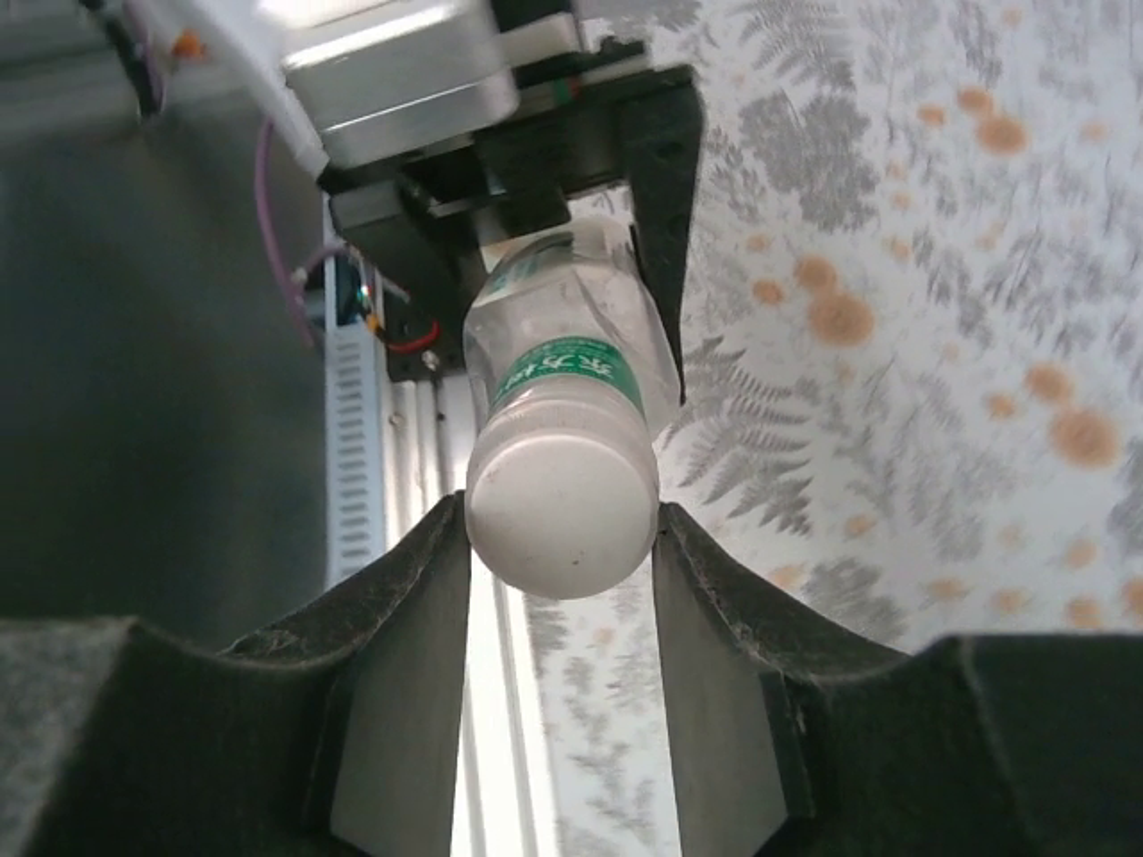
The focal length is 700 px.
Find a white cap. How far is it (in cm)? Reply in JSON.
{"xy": [561, 500], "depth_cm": 13.4}
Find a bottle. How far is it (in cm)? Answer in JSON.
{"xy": [574, 375], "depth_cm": 15.7}
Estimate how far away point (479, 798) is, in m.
0.41
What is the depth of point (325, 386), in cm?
53.5
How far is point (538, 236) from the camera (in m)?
0.25
